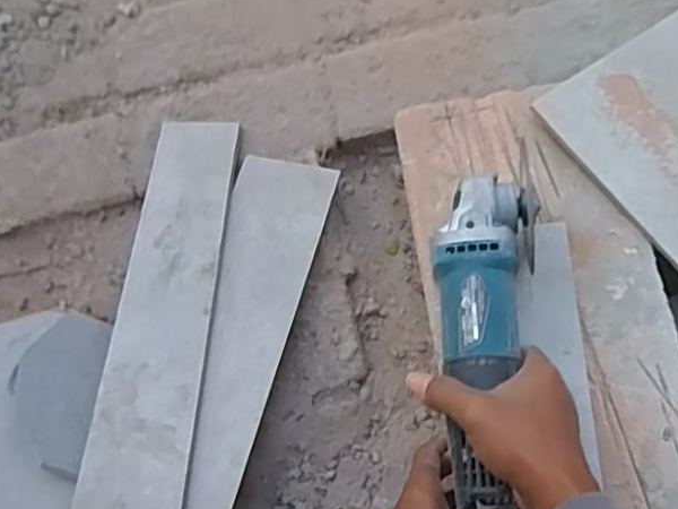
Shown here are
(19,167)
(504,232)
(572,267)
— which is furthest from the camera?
(19,167)

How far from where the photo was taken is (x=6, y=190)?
75.2cm

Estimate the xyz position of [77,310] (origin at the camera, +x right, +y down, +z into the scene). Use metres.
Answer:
(-0.257, 0.060, 0.726)

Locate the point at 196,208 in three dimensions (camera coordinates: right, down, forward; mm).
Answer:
(-132, -42, 682)

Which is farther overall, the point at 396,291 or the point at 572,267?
the point at 396,291

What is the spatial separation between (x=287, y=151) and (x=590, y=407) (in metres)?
0.396

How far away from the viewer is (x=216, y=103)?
2.421ft

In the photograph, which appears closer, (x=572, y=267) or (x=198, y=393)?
(x=572, y=267)

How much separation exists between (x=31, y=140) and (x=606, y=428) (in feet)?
2.120

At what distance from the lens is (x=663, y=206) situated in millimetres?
547

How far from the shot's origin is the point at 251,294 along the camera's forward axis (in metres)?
0.642

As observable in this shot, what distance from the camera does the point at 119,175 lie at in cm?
73.6

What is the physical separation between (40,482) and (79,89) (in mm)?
408

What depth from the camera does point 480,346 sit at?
0.452m

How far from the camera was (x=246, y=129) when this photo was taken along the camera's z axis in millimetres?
719

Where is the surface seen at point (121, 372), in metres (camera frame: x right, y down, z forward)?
(-0.186, 0.107, 0.626)

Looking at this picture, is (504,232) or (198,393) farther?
(198,393)

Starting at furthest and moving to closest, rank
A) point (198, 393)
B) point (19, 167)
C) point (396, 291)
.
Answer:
point (19, 167), point (396, 291), point (198, 393)

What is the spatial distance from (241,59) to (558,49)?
13.40 inches

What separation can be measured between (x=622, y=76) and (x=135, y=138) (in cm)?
49.9

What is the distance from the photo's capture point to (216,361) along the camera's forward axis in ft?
2.039

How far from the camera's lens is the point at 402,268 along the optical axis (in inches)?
27.07

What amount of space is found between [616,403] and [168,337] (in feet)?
1.294
